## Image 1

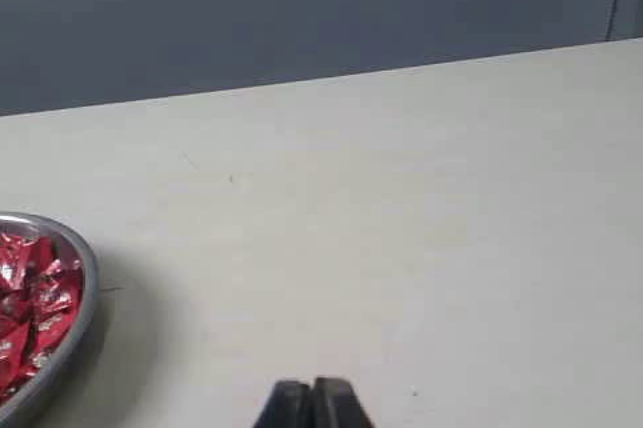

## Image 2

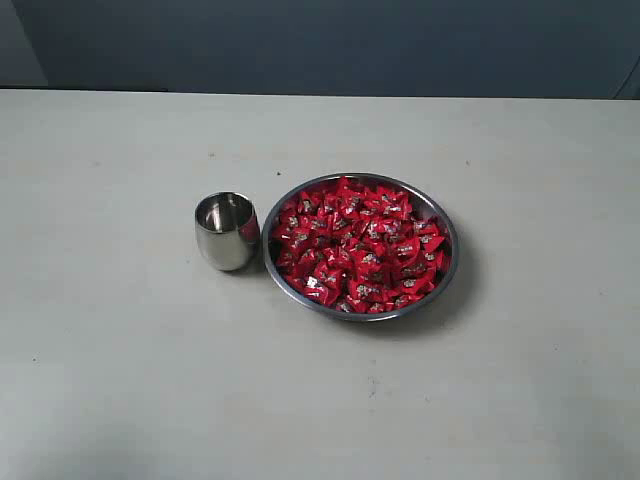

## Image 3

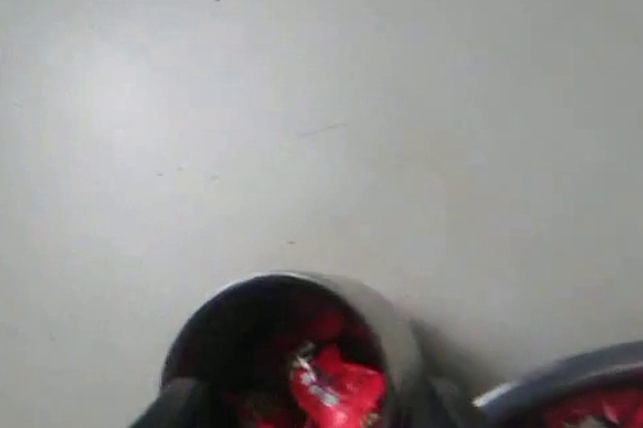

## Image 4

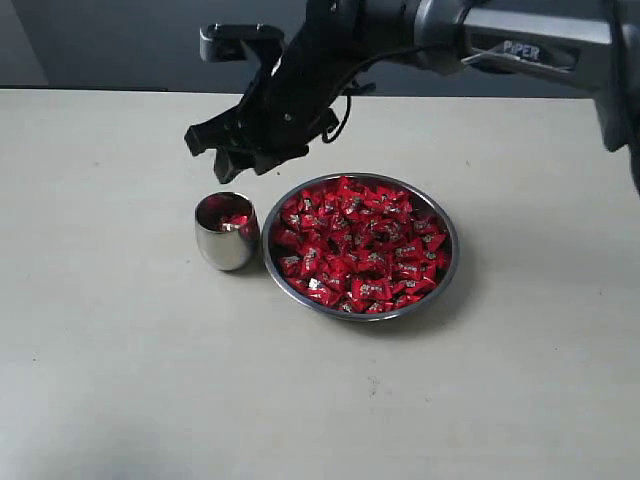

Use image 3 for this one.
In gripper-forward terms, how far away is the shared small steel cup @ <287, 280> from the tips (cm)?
6.5 cm.
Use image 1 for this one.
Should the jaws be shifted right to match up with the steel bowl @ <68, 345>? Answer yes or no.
no
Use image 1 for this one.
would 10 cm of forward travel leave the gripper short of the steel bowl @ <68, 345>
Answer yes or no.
yes
